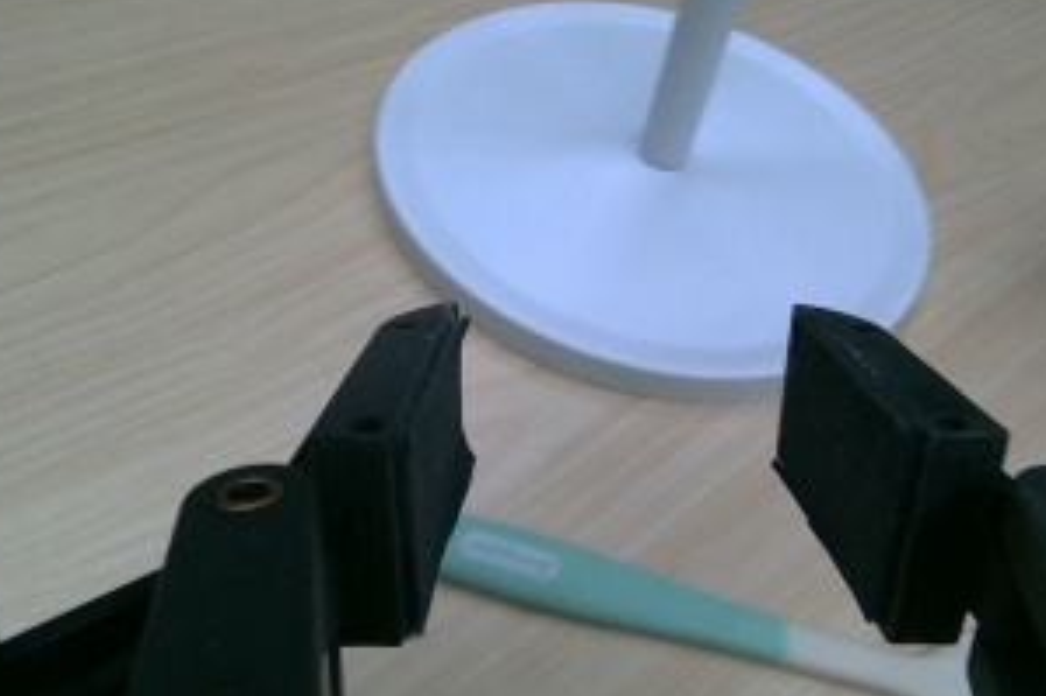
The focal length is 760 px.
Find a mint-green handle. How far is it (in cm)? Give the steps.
Location: (512, 564)
Opposite edges: (609, 625), (626, 564)
Size in pixels = sqrt((626 - 609)^2 + (625 - 564)^2) = 63 px
Real size ≈ 1.5 cm
Depth = focal length * real size / size in pixels = 760 * 1.5 / 63 = 18.1 cm
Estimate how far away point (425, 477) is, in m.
0.084
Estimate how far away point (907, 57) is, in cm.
38.8
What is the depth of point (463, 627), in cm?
18.3
